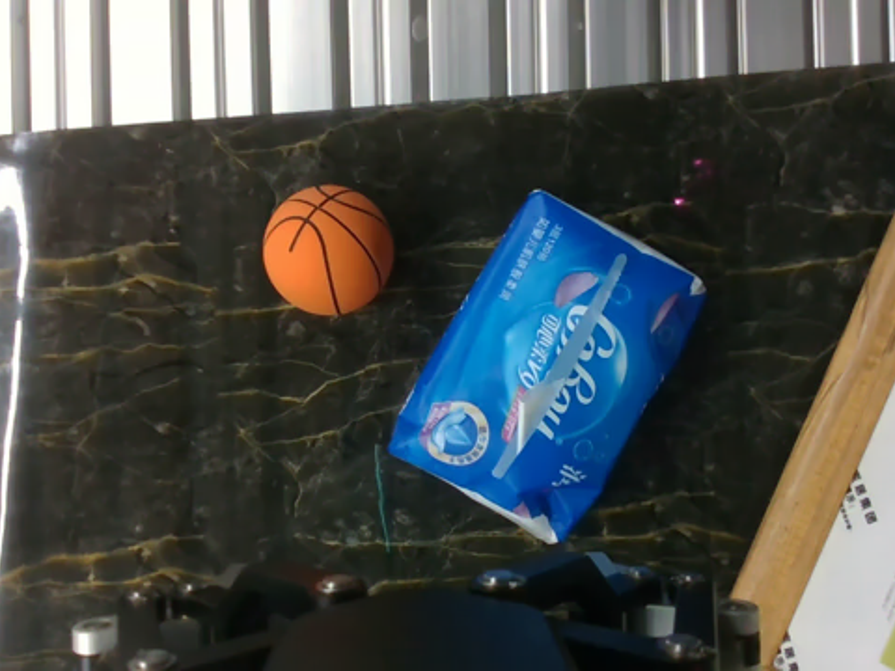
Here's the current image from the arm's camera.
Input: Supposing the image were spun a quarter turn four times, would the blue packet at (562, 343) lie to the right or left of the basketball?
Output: Right
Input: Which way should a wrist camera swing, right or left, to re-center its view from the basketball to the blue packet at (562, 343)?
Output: Right
